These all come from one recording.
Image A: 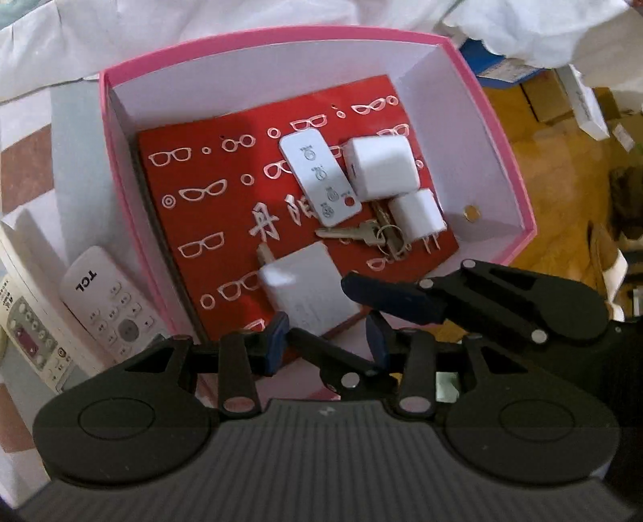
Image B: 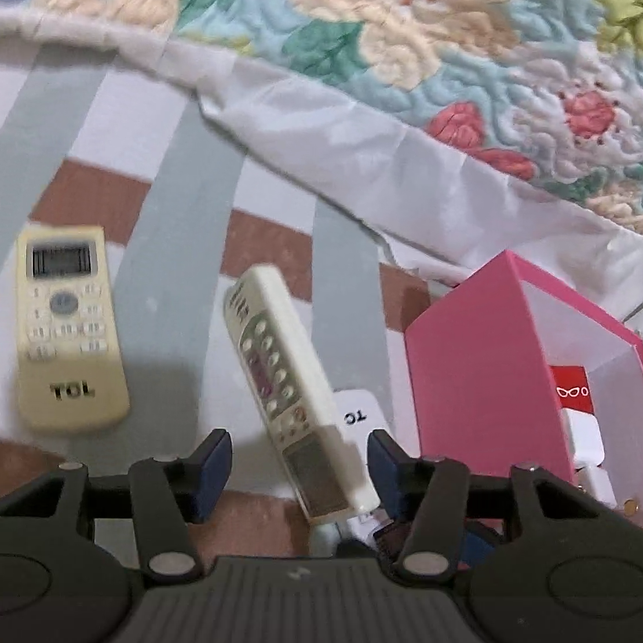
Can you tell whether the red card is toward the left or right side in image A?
left
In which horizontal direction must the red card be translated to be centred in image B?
left
